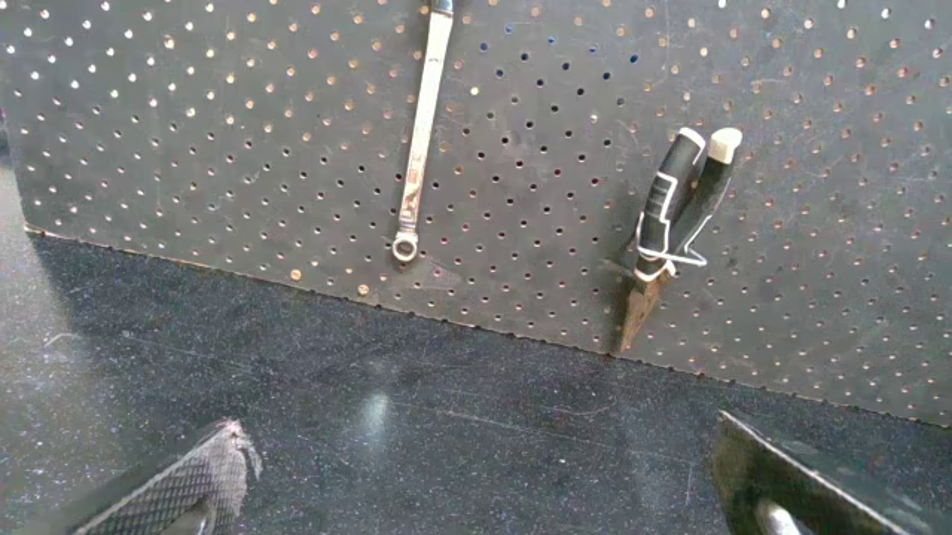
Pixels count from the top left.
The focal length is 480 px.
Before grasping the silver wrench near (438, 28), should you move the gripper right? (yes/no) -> no
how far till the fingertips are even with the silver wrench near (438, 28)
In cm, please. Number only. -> 24.2
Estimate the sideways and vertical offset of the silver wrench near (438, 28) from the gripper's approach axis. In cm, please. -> left 3.2, up 7.4
